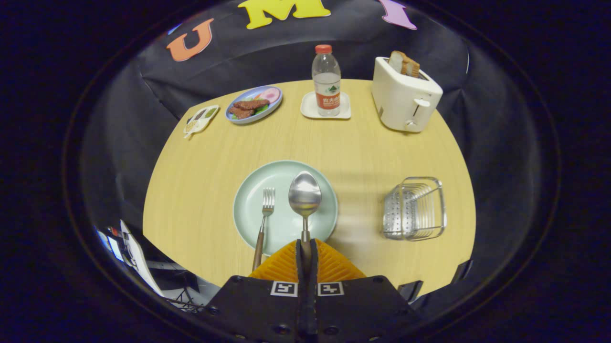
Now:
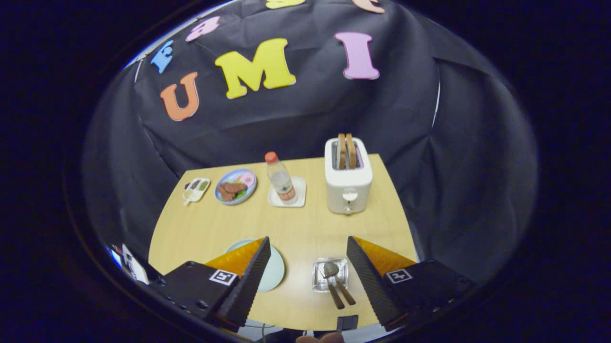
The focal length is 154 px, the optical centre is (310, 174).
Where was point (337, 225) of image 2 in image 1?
[395, 144]
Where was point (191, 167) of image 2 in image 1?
[196, 103]
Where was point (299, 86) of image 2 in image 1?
[333, 19]
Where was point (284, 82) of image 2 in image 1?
[317, 13]
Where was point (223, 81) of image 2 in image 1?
[244, 16]
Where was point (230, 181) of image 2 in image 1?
[246, 99]
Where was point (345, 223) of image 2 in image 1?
[404, 143]
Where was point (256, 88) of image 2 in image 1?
[283, 18]
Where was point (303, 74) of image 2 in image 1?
[339, 10]
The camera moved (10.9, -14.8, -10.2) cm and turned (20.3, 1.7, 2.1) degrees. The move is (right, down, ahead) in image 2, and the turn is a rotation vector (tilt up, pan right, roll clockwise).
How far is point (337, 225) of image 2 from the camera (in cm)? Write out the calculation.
Same point in image 1: (395, 144)
Lens distortion: too large to triangulate
Estimated depth ≈ 43.8 cm
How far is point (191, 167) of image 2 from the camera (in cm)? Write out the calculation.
Same point in image 1: (196, 103)
Lens distortion: too large to triangulate
Estimated depth ≈ 86.4 cm
